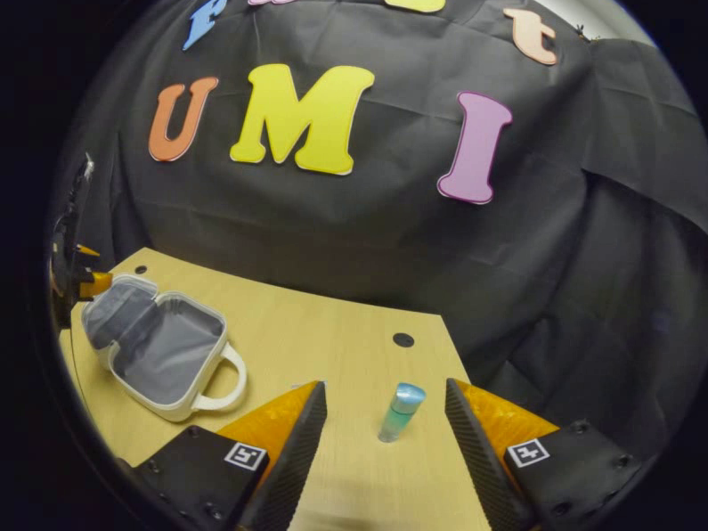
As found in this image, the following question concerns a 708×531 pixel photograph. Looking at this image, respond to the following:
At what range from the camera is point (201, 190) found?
0.741 m

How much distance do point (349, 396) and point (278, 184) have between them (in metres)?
0.589

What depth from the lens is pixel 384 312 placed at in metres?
0.811

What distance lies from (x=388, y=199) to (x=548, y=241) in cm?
50.8

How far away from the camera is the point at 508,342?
92.7 centimetres

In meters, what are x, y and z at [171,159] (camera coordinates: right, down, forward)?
(-0.572, -0.380, 0.722)

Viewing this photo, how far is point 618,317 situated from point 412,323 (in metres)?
0.655

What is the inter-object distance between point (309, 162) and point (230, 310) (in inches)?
18.07

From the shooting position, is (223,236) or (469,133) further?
(223,236)

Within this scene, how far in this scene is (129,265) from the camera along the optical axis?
2.347 ft

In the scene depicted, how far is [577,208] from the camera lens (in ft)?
2.288

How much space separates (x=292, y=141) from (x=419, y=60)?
411mm

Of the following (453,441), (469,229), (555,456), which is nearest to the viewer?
(555,456)

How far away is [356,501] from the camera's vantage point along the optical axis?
0.278 metres

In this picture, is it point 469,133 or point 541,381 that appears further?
point 541,381

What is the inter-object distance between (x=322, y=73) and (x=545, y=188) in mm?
711

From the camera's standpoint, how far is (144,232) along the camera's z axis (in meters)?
0.810

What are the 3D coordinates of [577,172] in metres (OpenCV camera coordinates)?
(0.680, -0.344, 0.670)

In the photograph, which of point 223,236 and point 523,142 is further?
point 223,236

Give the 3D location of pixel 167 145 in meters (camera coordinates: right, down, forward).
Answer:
(-0.591, -0.432, 0.707)

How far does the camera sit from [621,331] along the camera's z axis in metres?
0.578

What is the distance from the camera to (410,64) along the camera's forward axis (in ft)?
1.866

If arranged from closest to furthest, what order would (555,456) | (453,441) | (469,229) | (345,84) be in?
(555,456)
(453,441)
(345,84)
(469,229)
